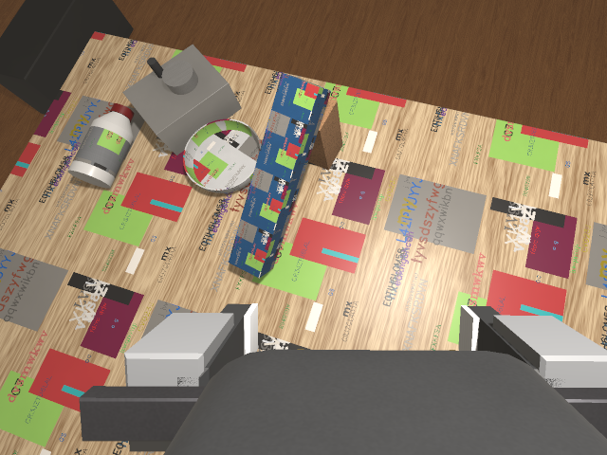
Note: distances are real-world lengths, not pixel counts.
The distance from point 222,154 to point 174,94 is 4.1 inches.
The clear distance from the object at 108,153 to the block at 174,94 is 0.3 inches.
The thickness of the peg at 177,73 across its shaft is 1.7 inches.
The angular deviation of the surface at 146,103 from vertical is 90°.
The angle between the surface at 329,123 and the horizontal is 89°.
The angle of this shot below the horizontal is 70°.
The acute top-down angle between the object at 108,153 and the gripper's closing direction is 75°.
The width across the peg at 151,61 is 0.5 inches.
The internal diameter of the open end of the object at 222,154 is 4.3 inches.
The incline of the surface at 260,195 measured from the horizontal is 34°.
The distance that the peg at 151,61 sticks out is 1.1 inches.
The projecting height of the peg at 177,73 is 0.7 inches.
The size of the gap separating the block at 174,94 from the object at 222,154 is 0.2 inches.
